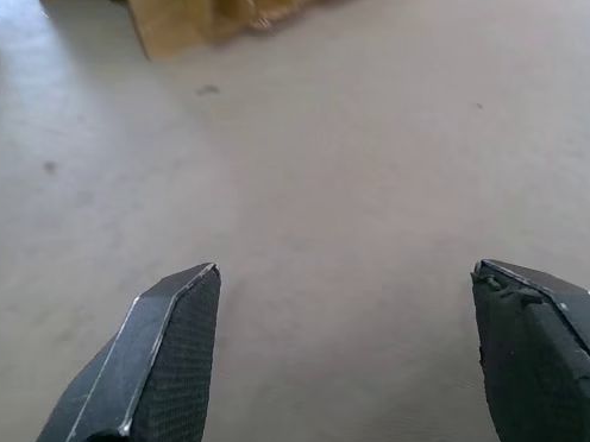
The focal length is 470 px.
| how much farther the tray near (182, 10) is than the spot at pixel (512, 113) | 0.044 meters |
| d(the tray near (182, 10), the spot at pixel (93, 229)) | 0.119 meters |
| closer one (the spot at pixel (102, 313), the spot at pixel (93, 229)) | the spot at pixel (102, 313) |
| closest between the spot at pixel (406, 221) and the spot at pixel (390, 368) | the spot at pixel (390, 368) |
| distance from camera to the spot at pixel (412, 313) | 0.106 meters |
| camera depth of the spot at pixel (317, 433) | 0.087 meters |
| est. distance the spot at pixel (102, 313) to the spot at pixel (390, 368) | 0.069 meters |
